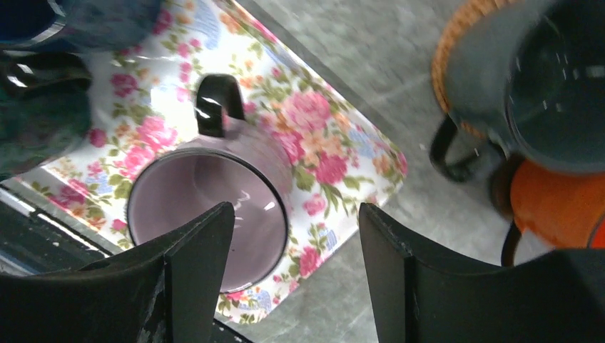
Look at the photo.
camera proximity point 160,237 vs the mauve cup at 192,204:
point 160,237
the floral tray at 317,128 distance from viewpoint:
23.7 cm
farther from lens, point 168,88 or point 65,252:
point 65,252
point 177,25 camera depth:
21.5 cm
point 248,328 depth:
30.8 cm
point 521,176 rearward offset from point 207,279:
11.3 cm
